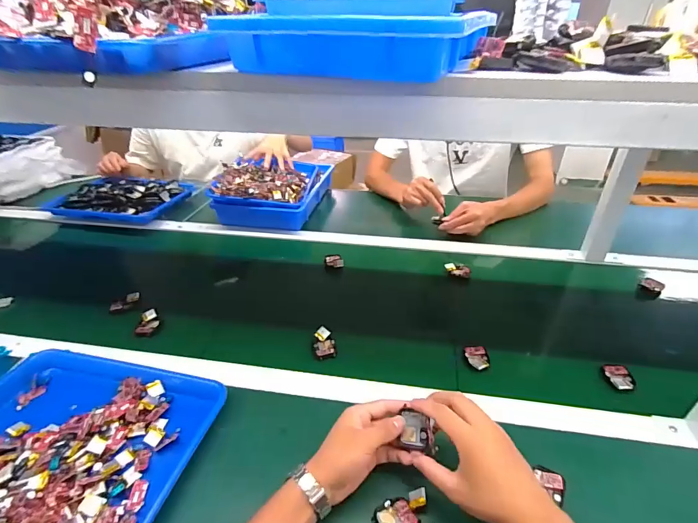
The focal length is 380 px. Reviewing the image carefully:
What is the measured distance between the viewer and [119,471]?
0.450 meters

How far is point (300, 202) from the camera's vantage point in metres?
0.933

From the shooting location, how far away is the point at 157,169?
1335 mm

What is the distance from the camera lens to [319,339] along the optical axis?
0.624 metres

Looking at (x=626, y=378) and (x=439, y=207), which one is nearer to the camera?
(x=626, y=378)

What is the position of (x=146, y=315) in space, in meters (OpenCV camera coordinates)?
(-0.356, 0.096, 0.674)

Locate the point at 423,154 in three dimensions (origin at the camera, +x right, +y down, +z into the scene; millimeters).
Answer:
(225, -321, 1133)

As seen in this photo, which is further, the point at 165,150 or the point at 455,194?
the point at 165,150

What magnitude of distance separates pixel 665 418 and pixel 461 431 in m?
0.339

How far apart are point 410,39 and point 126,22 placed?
245 millimetres

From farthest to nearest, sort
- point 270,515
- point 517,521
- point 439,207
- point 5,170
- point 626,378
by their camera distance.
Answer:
point 5,170
point 439,207
point 626,378
point 270,515
point 517,521

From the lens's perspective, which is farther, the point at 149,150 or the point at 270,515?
the point at 149,150

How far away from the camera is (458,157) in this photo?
108.6cm

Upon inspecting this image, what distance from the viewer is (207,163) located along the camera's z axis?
128.4cm

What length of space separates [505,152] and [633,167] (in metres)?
0.404

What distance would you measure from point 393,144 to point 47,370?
0.957 metres

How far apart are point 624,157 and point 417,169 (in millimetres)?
563

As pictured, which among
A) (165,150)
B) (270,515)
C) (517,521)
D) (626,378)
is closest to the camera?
(517,521)

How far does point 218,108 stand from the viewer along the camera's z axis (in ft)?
1.309

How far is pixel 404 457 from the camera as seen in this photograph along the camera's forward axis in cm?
42.2

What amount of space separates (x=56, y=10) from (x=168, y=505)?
19.81 inches

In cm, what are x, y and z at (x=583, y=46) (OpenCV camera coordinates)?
(22.1, -20.2, 35.3)

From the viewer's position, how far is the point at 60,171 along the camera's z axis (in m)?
1.192
